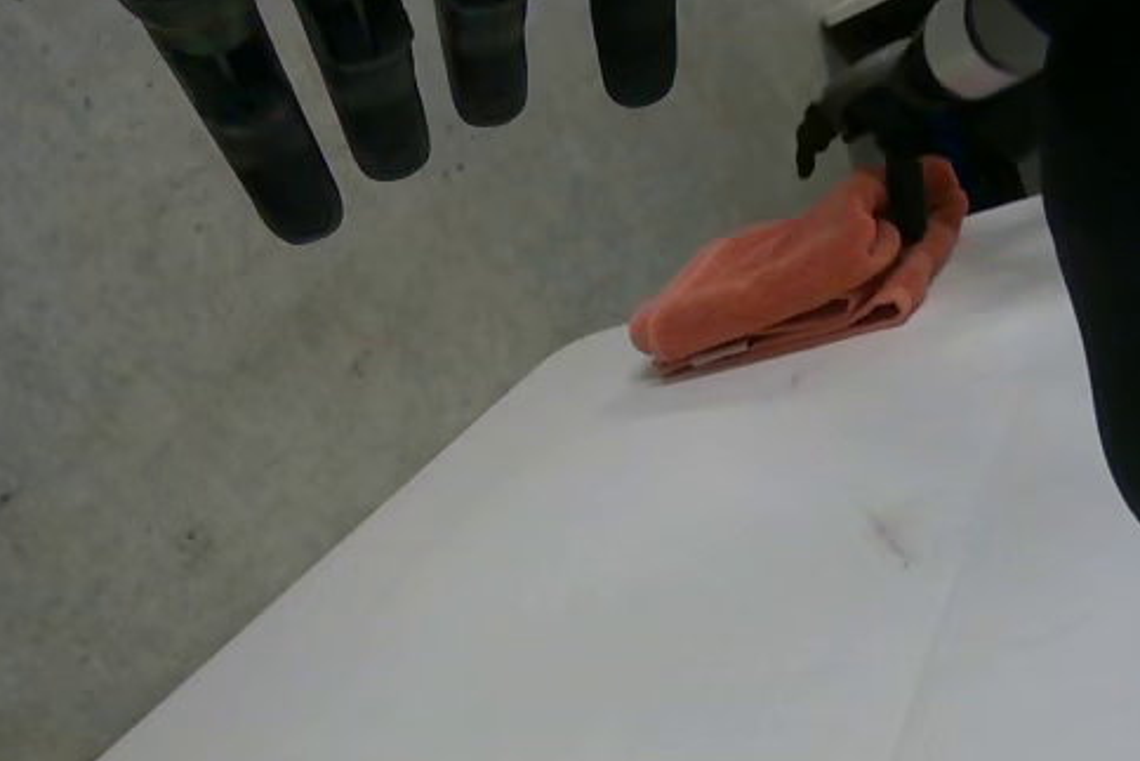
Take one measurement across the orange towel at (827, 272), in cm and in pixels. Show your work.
Actual span ≈ 25.1 cm
Endpoints: (652, 357), (966, 205)
Span in pixels = √((966 − 652)² + (357 − 205)²) = 349 px
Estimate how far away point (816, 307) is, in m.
0.608
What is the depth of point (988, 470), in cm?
40.3
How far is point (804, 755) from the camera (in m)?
0.306
